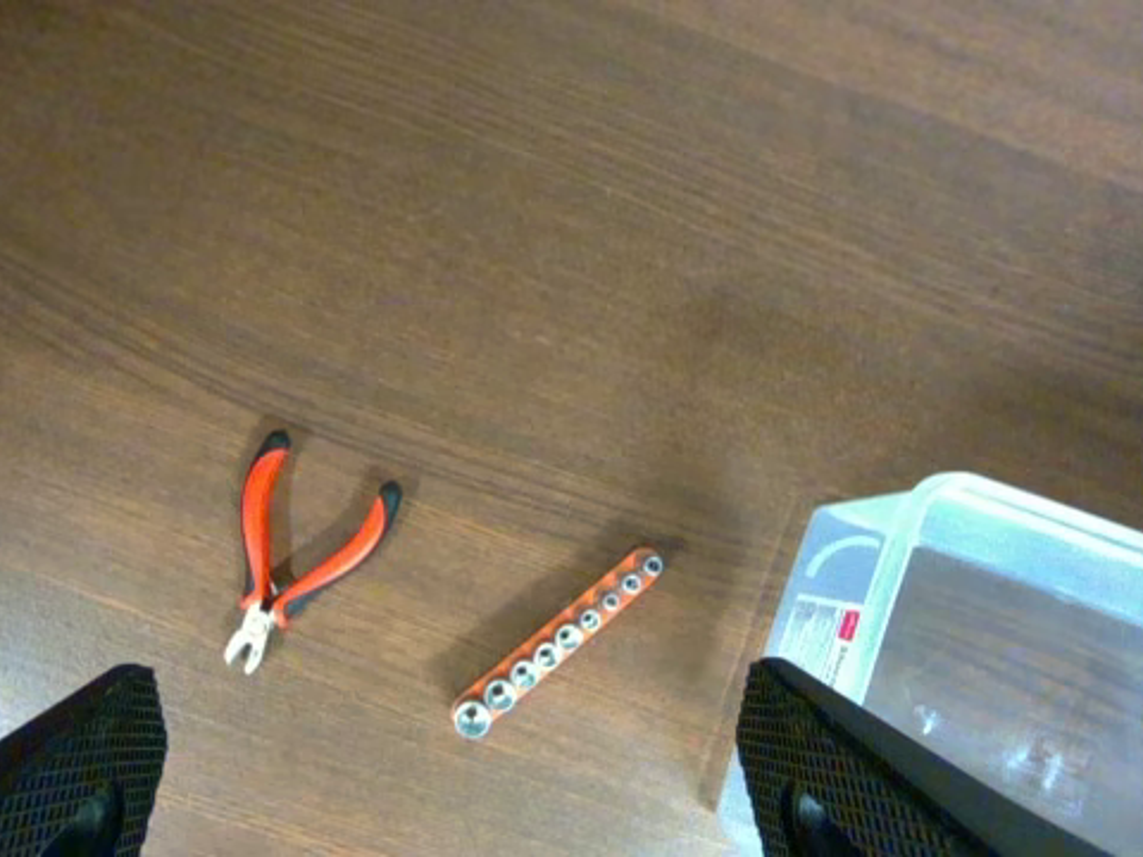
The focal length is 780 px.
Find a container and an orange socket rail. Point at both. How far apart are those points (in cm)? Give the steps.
Container: at (991, 615), depth ≈ 37.6 cm
Orange socket rail: at (579, 622), depth ≈ 36.1 cm
Offset across the image ≈ 20.5 cm
Depth offset = 37.6 - 36.1 = 1.5 cm
Total distance = sqrt(offset across the image^2 + depth offset^2) = sqrt(20.5^2 + 1.5^2) = 20.6 cm
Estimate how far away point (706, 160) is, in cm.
39.8
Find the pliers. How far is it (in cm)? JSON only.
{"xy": [272, 608], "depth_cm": 35.5}
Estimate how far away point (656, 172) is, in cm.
39.6
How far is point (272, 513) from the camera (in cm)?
36.9
